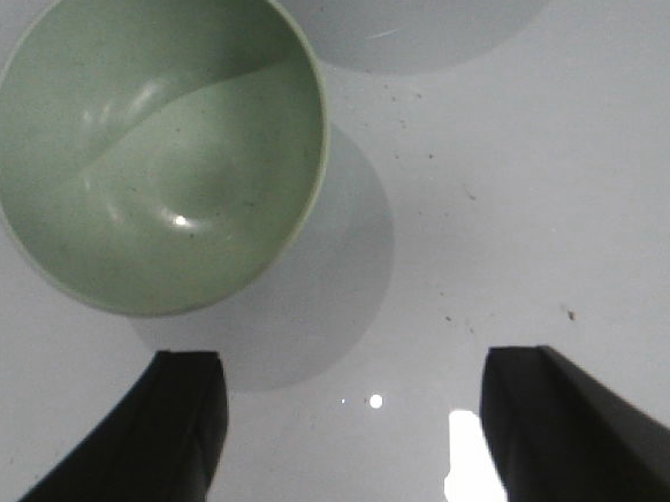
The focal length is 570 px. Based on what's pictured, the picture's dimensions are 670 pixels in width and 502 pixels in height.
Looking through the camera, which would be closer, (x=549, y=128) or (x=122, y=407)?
(x=122, y=407)

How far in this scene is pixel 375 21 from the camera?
27.2 cm

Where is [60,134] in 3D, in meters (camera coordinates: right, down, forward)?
(-0.124, -0.053, 0.260)

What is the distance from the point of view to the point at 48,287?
28.2 centimetres

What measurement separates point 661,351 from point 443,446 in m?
0.10

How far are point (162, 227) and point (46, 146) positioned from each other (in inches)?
2.39

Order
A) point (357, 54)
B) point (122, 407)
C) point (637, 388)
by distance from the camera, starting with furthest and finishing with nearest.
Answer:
point (357, 54), point (637, 388), point (122, 407)

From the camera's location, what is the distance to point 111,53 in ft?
0.85

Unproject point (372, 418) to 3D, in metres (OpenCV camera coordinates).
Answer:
(0.017, 0.076, 0.261)

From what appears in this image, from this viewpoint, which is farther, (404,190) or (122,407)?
(404,190)

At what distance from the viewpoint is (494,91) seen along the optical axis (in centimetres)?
26.3

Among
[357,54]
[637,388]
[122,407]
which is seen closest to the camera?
[122,407]

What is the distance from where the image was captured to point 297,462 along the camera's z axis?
0.864ft

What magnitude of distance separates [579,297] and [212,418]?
20.1cm

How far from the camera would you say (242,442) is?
0.875 feet

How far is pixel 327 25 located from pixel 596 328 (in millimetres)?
188

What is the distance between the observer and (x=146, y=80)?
28.0cm

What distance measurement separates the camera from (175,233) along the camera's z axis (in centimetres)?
27.6

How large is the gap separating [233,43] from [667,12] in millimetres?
199

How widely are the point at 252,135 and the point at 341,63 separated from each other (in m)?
0.06

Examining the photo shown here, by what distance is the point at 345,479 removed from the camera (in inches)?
10.26

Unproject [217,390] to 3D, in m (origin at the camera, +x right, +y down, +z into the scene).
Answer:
(-0.021, 0.025, 0.104)
